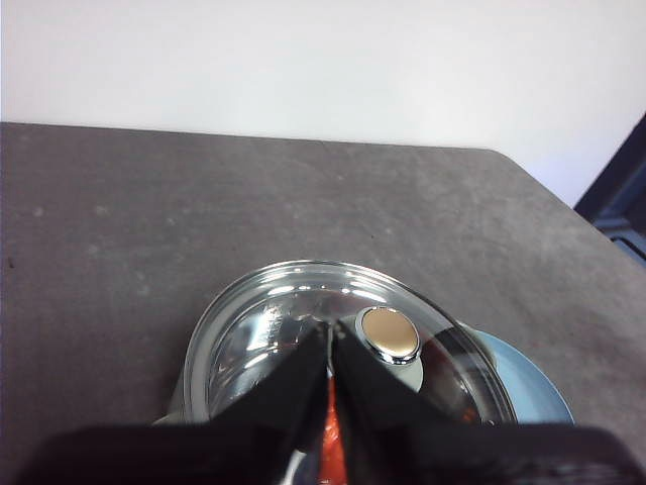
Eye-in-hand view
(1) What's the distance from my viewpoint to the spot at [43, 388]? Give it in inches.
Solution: Roughly 15 inches
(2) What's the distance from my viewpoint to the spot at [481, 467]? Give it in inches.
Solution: Roughly 2 inches
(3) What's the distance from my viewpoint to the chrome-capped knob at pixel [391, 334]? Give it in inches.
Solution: Roughly 11 inches
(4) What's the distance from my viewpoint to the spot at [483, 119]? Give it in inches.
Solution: Roughly 41 inches
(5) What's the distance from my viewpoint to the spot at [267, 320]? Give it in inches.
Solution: Roughly 14 inches
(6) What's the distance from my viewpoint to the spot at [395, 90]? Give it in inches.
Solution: Roughly 35 inches
